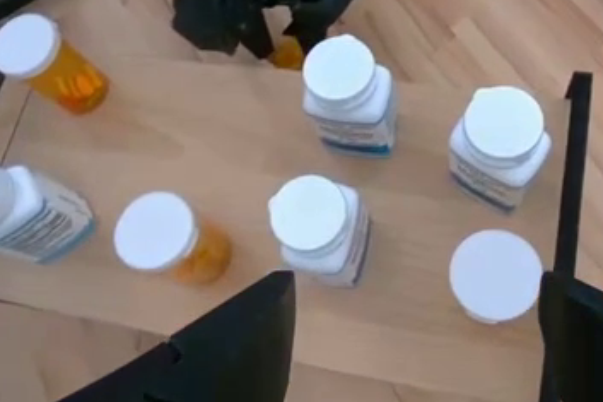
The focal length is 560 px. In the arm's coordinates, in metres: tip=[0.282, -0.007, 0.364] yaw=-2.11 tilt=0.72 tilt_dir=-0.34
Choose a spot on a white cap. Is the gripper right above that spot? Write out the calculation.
White cap: pixel (496, 269)
Spot straight below the gripper: (456, 358)
Gap right in the picture ≈ 0.023 m
Gap up in the picture ≈ 0.038 m
Picture right, in the arm's axes = (cos(yaw), sin(yaw)) = (cos(-2.11), sin(-2.11)) = (-0.513, -0.858)
Picture up, in the arm's axes = (-sin(yaw), cos(yaw)) = (0.858, -0.513)
Move = gap right × picture right + gap up × picture up = 0.023 × (-0.513, -0.858) + 0.038 × (0.858, -0.513) = (0.021, -0.039) m
Goal = tip + move = (0.282, -0.007) + (0.021, -0.039) = (0.303, -0.046) m
Distance to move = √(0.021² + (-0.039)²) = 0.044 m
Lined up (within 0.02 m)? 0.044 ≥ 0.02, so no
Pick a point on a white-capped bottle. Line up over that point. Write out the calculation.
White-capped bottle: pixel (499, 142)
Spot straight below the gripper: (456, 358)
Gap right in the picture ≈ 0.028 m
Gap up in the picture ≈ 0.097 m
Picture right, in the arm's axes = (cos(yaw), sin(yaw)) = (cos(-2.11), sin(-2.11)) = (-0.513, -0.858)
Picture up, in the arm's axes = (-sin(yaw), cos(yaw)) = (0.858, -0.513)
Move = gap right × picture right + gap up × picture up = 0.028 × (-0.513, -0.858) + 0.097 × (0.858, -0.513) = (0.069, -0.074) m
Goal = tip + move = (0.282, -0.007) + (0.069, -0.074) = (0.351, -0.081) m
Distance to move = √(0.069² + (-0.074)²) = 0.101 m
Lined up before moving (within 0.02 m)? 0.101 ≥ 0.02, so no
